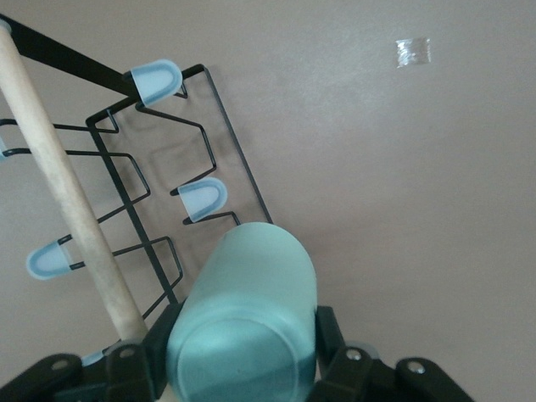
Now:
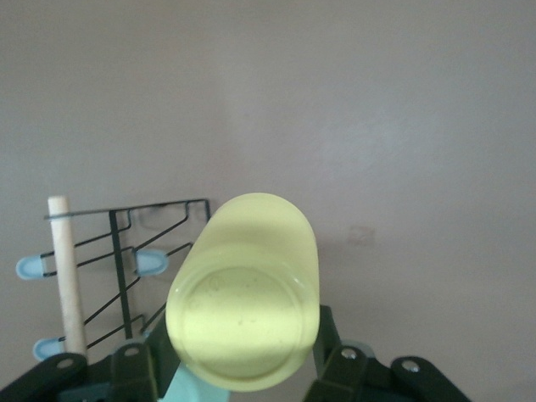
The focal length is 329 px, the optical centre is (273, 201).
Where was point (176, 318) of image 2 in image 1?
moved
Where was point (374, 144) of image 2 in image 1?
out of view
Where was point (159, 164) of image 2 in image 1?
[131, 42]
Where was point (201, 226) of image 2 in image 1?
[207, 104]
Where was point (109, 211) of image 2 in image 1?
[86, 123]
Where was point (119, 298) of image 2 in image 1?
[132, 229]
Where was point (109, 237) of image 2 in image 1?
[97, 156]
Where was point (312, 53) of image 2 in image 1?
out of view
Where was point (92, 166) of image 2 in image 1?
[47, 74]
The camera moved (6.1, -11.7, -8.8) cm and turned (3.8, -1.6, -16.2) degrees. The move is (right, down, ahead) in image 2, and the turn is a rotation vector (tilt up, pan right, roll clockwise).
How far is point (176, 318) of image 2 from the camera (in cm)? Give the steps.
Match in image 1: it moved, so can't triangulate
Estimated depth ≈ 11.8 cm
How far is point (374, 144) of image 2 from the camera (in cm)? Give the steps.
Match in image 1: out of view, so can't triangulate
Estimated depth ≈ 38.4 cm
